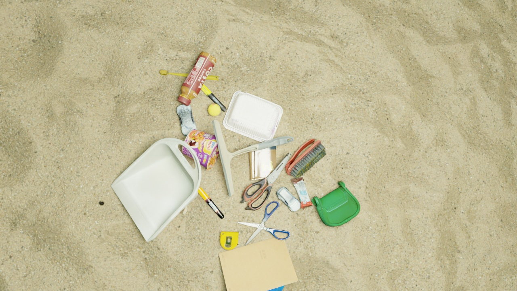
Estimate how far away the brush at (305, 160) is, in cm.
119.1
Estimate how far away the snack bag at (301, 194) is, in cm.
118.5
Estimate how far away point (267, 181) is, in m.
1.154
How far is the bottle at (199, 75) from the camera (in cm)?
116.5
